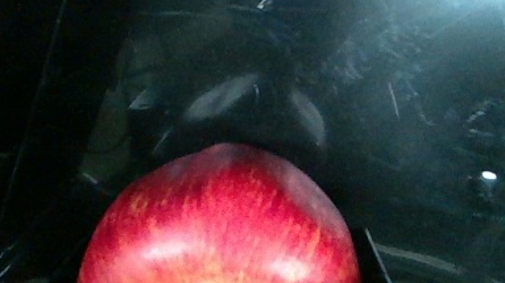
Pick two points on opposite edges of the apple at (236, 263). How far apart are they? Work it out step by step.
True size ~ 6.2 cm
Endpoints: (82, 263), (357, 263)
Size in pixels = 357 - 82 = 275 px
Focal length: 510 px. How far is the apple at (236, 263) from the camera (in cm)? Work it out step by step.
Distance from the camera = focal length * true size / size in pixels = 510 * 6.2 / 275 = 11.5 cm
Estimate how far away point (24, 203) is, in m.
0.180
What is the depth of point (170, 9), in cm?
16.2
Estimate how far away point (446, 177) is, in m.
0.168
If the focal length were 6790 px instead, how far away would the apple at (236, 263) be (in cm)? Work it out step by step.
Distance from the camera = focal length * true size / size in pixels = 6790 * 6.2 / 275 = 153.1 cm
